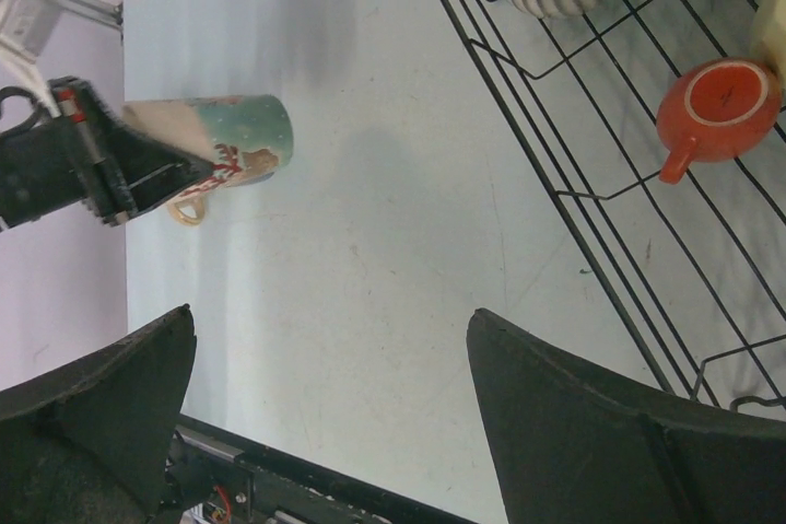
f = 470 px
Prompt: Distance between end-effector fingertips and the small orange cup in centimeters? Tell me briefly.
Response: About 29.0 cm.

